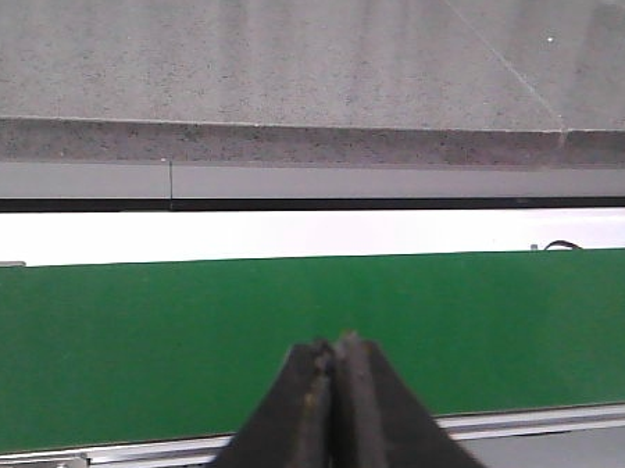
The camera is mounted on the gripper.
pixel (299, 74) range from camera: 70.7cm.
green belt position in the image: (300, 331)
